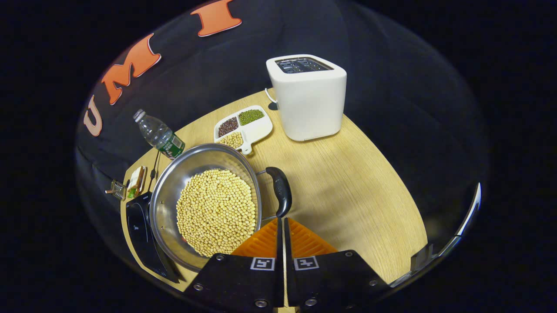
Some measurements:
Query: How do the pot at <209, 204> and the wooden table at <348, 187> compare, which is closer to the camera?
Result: It looks like the wooden table is nearer.
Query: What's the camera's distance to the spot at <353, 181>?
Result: About 19 centimeters from the camera.
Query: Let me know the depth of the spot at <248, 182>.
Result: It's roughly 21 centimeters from the lens.
